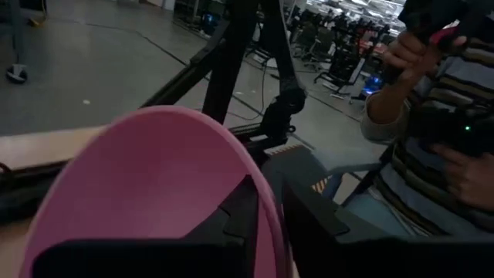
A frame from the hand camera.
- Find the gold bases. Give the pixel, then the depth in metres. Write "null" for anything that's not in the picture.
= null
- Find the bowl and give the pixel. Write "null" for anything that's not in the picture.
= <147, 192>
